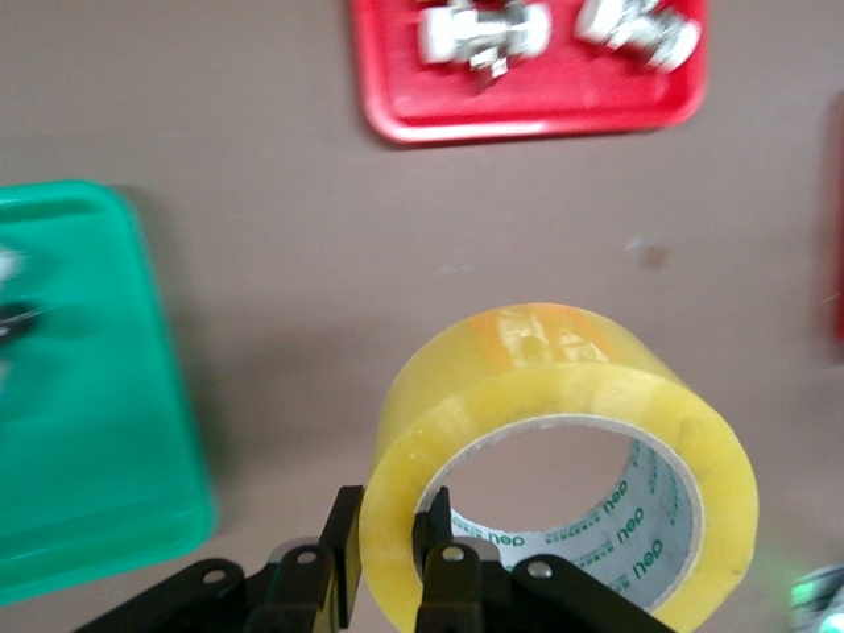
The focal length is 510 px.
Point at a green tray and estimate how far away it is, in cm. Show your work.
Pixel: (107, 491)
Opposite edges: (107, 189), (107, 574)
Size in the image = 574 - 189 = 385 px
Real size ≈ 33.3 cm
Depth = focal length · real size / size in the image = 510 · 33.3 / 385 = 44.1 cm
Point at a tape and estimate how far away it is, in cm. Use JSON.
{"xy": [669, 537], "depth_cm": 14.7}
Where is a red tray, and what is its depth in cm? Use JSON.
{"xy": [575, 89], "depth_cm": 49.7}
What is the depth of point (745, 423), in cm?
63.8
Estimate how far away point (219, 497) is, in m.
0.486
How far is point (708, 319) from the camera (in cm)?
59.1
